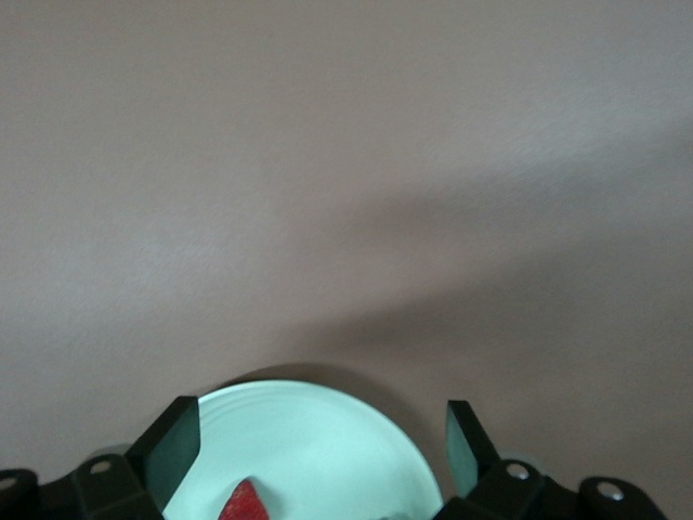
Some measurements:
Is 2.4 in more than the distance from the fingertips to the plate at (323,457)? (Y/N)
N.
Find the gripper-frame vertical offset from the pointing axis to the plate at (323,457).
2.7 in down.
